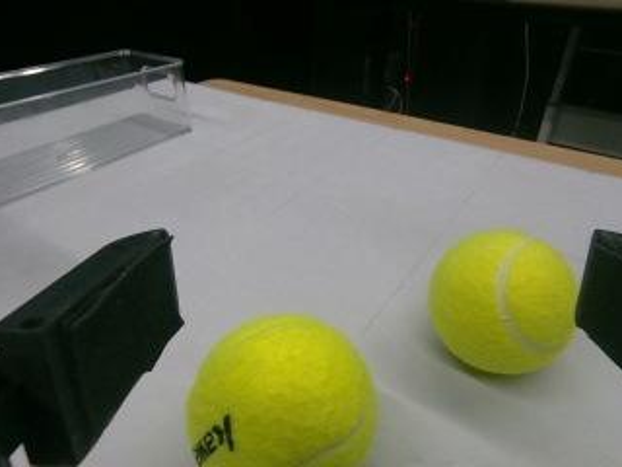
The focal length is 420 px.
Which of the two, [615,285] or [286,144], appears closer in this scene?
[615,285]

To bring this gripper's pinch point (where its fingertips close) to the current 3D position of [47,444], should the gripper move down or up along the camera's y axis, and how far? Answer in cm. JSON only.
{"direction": "down", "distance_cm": 2.4}

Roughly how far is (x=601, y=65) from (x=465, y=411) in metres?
1.506

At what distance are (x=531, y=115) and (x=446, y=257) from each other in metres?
1.507

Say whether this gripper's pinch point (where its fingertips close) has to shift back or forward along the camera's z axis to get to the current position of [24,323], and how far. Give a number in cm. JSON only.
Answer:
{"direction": "back", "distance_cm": 5.1}

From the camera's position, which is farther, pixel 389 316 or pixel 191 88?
pixel 191 88

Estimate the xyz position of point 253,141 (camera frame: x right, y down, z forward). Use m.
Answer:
(-0.059, -0.096, 0.446)

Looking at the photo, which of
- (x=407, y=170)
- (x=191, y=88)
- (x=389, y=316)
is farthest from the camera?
(x=191, y=88)

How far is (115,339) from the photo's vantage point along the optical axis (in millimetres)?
71

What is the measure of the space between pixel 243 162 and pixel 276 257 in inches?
6.02

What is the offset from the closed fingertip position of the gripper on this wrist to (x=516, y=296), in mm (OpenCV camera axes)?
(64, 18, 49)

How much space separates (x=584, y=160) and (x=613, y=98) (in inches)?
46.11

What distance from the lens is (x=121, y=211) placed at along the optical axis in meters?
0.335

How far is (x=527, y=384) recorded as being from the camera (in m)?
0.190

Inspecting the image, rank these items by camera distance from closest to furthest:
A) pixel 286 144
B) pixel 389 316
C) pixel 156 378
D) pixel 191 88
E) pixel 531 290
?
pixel 531 290 → pixel 156 378 → pixel 389 316 → pixel 286 144 → pixel 191 88

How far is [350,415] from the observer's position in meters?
0.130

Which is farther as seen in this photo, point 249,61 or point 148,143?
point 249,61

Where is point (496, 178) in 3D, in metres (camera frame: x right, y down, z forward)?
(0.164, -0.049, 0.362)

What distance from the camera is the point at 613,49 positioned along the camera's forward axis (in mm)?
1229

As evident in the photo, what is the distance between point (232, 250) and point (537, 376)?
19.4cm

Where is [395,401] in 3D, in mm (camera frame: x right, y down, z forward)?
(38, 75, 187)

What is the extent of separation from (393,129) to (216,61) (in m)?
0.887

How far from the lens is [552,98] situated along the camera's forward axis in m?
1.373

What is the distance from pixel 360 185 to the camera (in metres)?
0.356

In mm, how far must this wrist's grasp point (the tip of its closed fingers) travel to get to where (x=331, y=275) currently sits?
151

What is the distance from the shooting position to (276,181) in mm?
367

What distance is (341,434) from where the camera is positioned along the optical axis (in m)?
0.127
